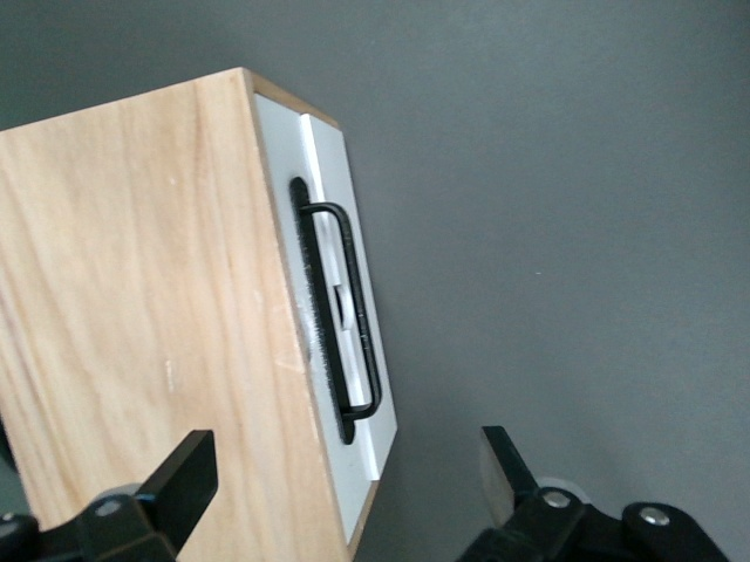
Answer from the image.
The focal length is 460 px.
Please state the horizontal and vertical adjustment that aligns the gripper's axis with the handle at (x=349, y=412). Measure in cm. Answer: 1.3 cm to the left, 5.3 cm down
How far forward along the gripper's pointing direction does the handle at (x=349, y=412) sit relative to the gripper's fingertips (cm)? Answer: 18.6 cm
